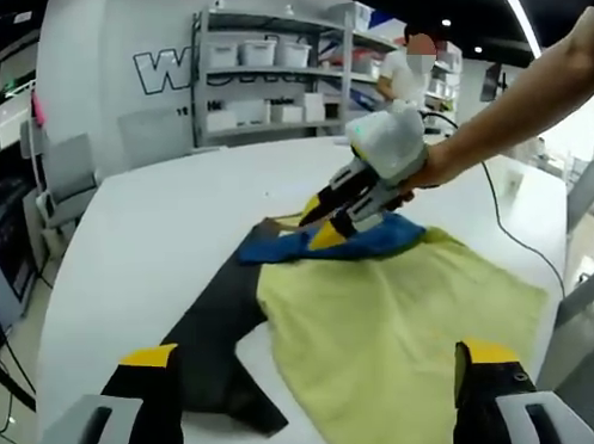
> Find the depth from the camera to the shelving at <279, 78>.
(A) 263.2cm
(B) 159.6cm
(A)
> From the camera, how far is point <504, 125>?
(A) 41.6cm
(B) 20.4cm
(B)
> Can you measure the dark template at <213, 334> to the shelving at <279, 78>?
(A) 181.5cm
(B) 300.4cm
(B)
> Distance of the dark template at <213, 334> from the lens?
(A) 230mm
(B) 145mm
(A)
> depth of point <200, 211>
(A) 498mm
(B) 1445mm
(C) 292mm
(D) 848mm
(A)
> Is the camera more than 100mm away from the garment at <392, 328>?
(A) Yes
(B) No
(A)
